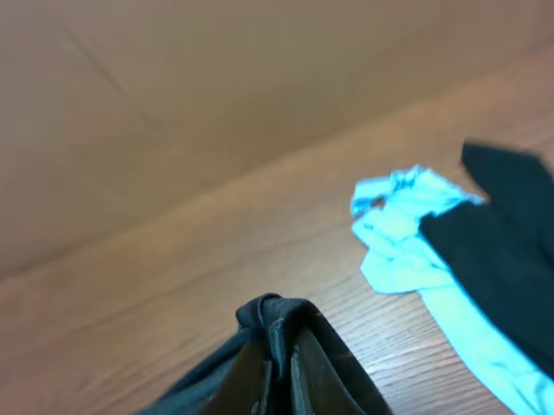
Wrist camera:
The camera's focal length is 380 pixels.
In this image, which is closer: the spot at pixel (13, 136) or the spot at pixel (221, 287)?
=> the spot at pixel (13, 136)
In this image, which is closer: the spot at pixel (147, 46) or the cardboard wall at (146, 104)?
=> the spot at pixel (147, 46)
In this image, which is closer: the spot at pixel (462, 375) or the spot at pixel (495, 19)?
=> the spot at pixel (462, 375)
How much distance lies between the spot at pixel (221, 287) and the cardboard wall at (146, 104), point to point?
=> 29.5 cm
